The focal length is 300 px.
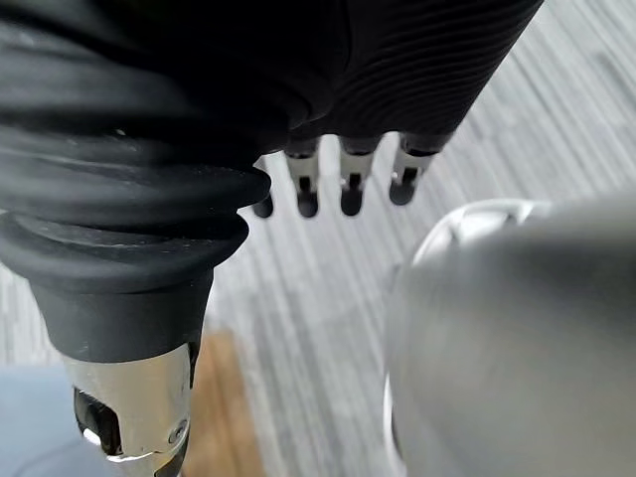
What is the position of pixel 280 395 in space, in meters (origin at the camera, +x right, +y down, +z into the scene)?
(-0.061, 0.310, 0.649)

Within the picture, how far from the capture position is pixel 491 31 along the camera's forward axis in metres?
0.062

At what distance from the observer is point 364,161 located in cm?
14.2

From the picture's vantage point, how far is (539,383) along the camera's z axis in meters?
0.141

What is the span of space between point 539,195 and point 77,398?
636 millimetres

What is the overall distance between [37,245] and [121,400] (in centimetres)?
3.6

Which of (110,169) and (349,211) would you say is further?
(349,211)

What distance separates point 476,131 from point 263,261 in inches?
20.01

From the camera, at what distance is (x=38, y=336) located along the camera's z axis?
2.616ft

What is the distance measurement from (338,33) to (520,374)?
0.171m

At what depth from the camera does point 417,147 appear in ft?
0.382

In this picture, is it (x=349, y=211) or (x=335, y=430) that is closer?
(x=349, y=211)

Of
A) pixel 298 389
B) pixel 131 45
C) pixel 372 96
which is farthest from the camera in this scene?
pixel 298 389

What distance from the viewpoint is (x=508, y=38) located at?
68 millimetres

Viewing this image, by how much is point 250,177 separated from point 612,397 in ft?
0.535

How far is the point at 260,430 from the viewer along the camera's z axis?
659 mm

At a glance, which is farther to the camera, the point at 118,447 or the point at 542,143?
the point at 542,143

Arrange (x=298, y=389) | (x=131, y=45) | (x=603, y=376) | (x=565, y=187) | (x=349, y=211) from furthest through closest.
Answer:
(x=298, y=389), (x=565, y=187), (x=349, y=211), (x=603, y=376), (x=131, y=45)

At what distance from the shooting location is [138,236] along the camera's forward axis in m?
0.052

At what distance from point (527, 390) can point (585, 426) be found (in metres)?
0.025

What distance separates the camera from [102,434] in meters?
0.065

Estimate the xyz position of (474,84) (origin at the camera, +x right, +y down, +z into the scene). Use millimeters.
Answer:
(46, -46, 82)

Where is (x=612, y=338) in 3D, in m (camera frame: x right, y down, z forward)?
(0.136, 0.039, 0.132)
